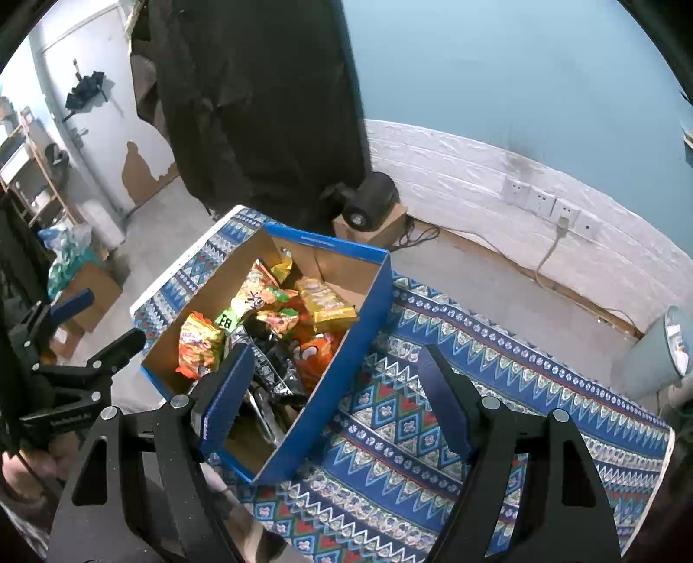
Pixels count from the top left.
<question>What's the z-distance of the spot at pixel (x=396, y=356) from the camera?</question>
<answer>~34.6 centimetres.</answer>
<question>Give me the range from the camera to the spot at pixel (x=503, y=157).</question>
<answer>~59.1 centimetres.</answer>
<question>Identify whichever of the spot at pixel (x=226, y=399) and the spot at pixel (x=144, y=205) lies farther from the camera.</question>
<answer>The spot at pixel (x=144, y=205).</answer>
